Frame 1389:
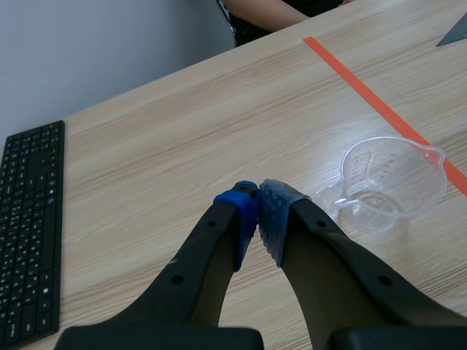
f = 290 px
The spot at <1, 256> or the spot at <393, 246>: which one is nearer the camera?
The spot at <393, 246>.
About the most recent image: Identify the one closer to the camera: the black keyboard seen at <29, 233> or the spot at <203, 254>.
The spot at <203, 254>.
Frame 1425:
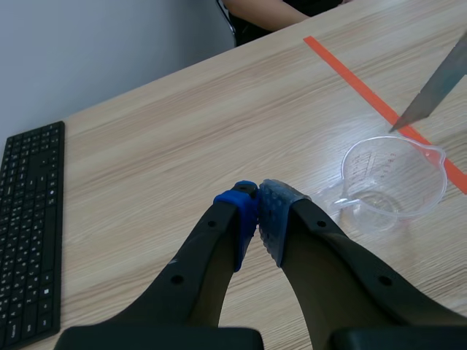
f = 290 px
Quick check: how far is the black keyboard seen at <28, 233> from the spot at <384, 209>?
497 millimeters.
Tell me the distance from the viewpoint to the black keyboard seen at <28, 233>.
424 millimeters.
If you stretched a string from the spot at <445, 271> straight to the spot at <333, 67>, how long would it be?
370 millimeters.
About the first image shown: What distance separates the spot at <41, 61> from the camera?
618 millimeters.
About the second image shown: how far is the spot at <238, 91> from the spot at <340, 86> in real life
179 millimeters.
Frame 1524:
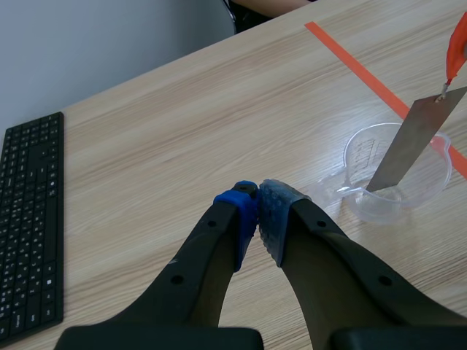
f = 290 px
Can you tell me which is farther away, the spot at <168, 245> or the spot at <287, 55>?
The spot at <287, 55>.
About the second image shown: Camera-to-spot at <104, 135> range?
539 millimeters.
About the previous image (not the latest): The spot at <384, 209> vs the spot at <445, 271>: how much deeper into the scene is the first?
49 millimeters.
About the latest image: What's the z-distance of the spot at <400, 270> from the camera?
300 millimeters.
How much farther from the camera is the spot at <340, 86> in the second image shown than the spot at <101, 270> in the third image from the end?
103 millimeters.
